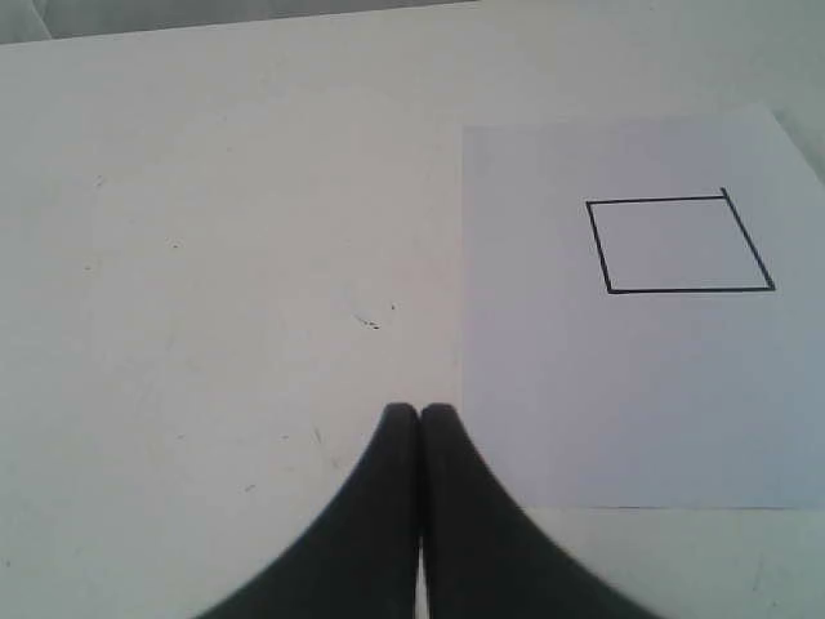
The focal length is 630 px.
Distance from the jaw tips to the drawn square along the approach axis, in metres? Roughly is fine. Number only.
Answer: 0.24
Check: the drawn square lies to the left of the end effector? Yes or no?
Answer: No.
